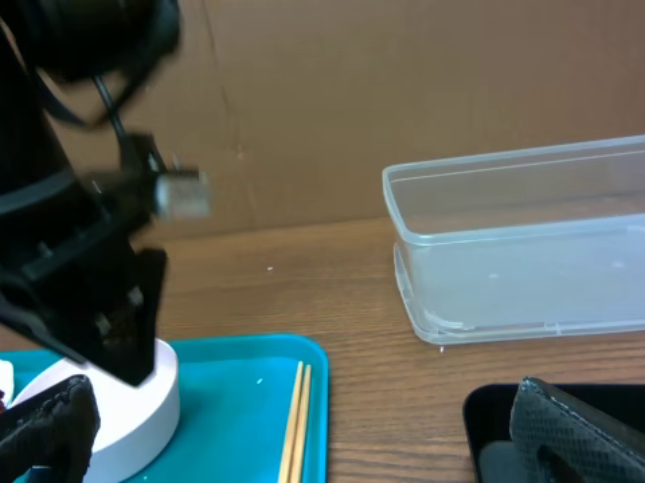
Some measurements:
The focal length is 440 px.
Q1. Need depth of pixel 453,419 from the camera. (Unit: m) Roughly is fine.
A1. About 0.31 metres.

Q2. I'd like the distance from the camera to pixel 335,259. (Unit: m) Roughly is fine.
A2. About 0.54 metres.

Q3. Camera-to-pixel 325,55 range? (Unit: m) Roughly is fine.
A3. About 0.53 metres.

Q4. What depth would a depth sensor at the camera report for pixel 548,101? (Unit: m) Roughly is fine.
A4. About 0.55 metres.

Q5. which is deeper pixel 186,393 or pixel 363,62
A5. Pixel 363,62.

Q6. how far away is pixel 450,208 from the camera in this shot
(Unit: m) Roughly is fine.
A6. About 0.49 metres.

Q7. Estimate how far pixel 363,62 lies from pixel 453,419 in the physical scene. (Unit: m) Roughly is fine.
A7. About 0.42 metres.

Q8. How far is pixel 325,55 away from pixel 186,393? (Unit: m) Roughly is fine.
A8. About 0.41 metres.

